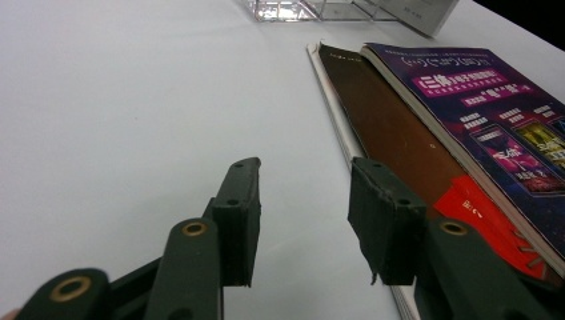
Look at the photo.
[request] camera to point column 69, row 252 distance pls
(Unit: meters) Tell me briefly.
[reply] From the lens, point column 69, row 252 is about 0.12 m away.
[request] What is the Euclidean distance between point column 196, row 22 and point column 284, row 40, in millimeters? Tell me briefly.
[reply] Taking depth into account, point column 196, row 22 and point column 284, row 40 are 86 mm apart.
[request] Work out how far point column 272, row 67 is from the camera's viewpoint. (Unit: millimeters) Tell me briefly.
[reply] Measured from the camera, point column 272, row 67 is 247 mm away.
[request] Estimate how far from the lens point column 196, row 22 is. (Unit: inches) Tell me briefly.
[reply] In this image, the depth of point column 196, row 22 is roughly 11 in.
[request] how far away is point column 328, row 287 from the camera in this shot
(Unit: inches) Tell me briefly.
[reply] Seen from the camera, point column 328, row 287 lies at a depth of 5 in.
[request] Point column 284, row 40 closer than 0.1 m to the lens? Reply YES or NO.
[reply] NO
